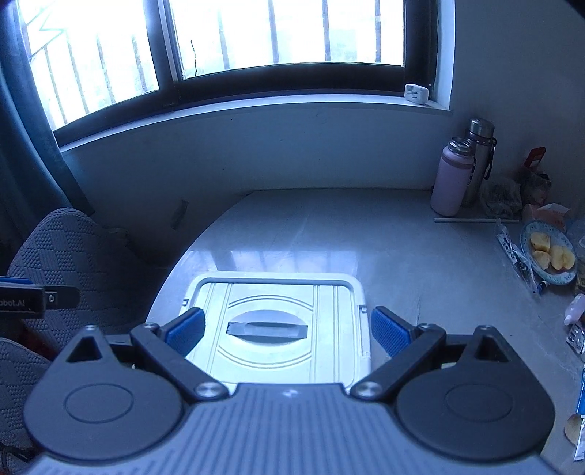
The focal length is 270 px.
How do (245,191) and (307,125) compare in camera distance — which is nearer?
(307,125)

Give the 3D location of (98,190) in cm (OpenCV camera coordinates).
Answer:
(-69.3, -19.3, 78.9)

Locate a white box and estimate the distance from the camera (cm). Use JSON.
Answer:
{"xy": [274, 311], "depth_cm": 43.9}

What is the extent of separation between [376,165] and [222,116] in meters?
0.428

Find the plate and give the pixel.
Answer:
(528, 228)

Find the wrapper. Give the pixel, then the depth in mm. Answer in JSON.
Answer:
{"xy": [512, 252], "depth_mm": 463}

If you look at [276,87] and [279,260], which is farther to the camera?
[276,87]

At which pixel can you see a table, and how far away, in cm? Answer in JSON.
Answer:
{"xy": [366, 234], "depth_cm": 58.0}

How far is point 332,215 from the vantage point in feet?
2.088

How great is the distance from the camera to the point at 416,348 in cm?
7.1

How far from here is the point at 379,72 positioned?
0.634 m

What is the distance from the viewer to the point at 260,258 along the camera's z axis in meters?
0.552

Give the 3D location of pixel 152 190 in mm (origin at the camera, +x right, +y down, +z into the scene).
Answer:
(-448, -172, 789)

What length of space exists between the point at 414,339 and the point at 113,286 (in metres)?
0.911

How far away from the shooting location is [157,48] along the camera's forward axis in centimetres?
56.7

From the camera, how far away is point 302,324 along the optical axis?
0.415m

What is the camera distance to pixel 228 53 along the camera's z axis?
0.650 metres

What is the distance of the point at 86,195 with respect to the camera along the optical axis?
0.801m

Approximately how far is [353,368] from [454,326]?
20.3cm

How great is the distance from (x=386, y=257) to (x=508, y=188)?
0.487m

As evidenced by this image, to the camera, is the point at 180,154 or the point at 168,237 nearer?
the point at 180,154
